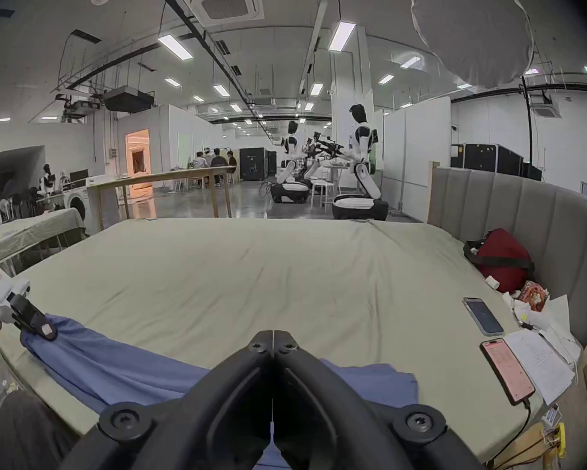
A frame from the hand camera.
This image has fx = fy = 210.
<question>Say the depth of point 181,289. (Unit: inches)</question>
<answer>18.9 inches</answer>
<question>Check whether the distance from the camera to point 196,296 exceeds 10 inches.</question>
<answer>Yes</answer>
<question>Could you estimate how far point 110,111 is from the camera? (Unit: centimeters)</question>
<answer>478.2 centimeters</answer>
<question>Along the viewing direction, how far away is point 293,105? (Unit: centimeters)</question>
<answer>761.6 centimeters</answer>
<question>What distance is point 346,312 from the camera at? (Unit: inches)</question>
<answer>16.8 inches</answer>
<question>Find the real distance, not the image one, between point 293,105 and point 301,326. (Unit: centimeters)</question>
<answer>898.7 centimeters</answer>
